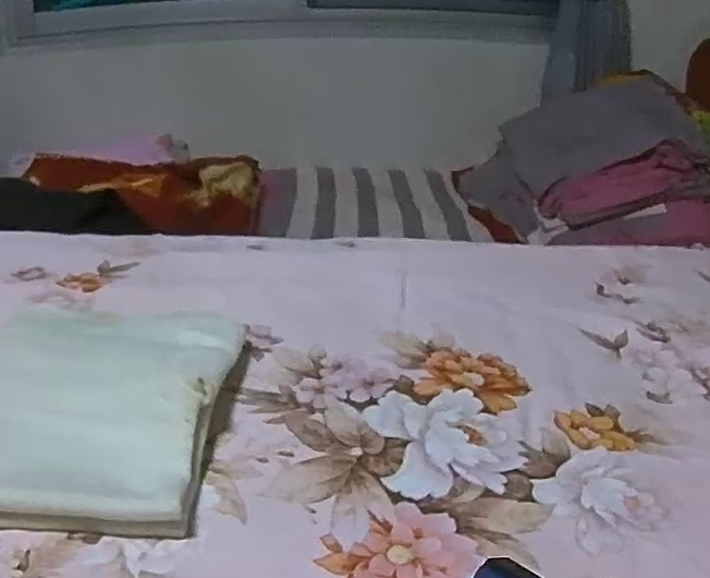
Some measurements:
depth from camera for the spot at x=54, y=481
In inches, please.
Approximately 16.9 inches
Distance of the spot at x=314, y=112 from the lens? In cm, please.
Approximately 228.2 centimeters
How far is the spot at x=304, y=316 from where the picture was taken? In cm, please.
Approximately 72.9 centimeters
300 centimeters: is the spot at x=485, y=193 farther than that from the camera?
Nope
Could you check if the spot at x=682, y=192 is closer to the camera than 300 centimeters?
Yep
